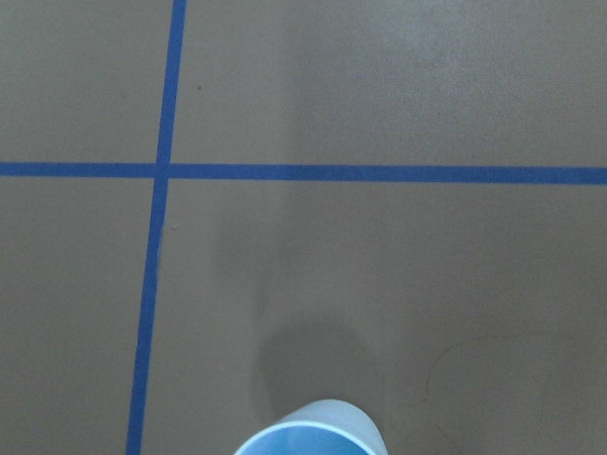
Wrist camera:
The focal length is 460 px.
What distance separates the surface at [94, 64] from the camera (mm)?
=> 319 millimetres
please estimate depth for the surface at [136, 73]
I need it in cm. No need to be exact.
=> 31 centimetres
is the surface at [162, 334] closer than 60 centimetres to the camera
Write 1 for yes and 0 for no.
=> 1
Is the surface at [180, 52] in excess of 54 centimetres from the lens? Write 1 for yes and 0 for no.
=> 0
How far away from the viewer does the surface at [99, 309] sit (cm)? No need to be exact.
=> 30 centimetres
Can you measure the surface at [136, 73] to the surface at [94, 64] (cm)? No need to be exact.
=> 3 centimetres
